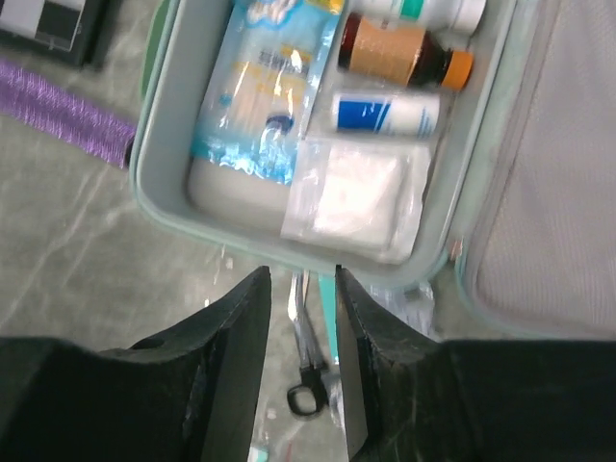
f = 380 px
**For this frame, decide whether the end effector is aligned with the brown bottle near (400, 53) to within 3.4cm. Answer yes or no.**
No.

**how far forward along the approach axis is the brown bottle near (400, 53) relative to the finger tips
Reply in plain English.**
Along where the gripper points, the separation between its tips and the brown bottle near (400, 53) is 7.8in.

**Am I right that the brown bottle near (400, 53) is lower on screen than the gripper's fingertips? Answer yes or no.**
No.

